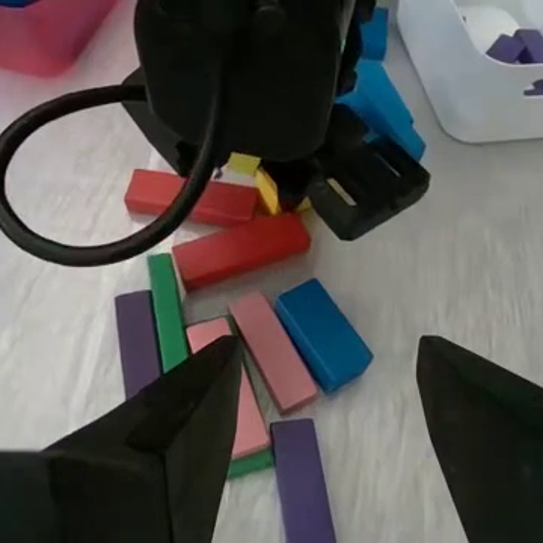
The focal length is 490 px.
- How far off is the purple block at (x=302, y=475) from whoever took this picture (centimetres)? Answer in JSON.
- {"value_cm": 25.9}
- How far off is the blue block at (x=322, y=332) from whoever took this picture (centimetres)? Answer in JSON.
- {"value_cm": 28.7}
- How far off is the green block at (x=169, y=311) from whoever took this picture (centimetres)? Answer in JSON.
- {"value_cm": 28.5}
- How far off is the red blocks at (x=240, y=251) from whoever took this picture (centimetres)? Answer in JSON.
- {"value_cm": 32.2}
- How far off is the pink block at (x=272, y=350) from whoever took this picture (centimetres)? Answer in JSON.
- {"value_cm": 29.0}
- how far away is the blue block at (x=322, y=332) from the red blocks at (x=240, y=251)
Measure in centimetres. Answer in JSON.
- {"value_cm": 7.9}
